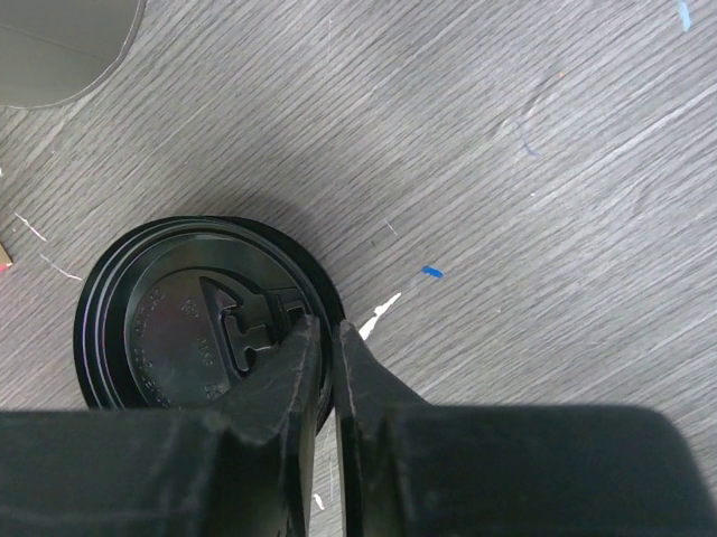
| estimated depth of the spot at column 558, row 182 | 173 millimetres |
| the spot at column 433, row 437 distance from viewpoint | 34 millimetres |
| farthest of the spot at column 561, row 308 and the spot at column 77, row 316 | the spot at column 561, row 308 |
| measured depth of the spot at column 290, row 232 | 186 millimetres |
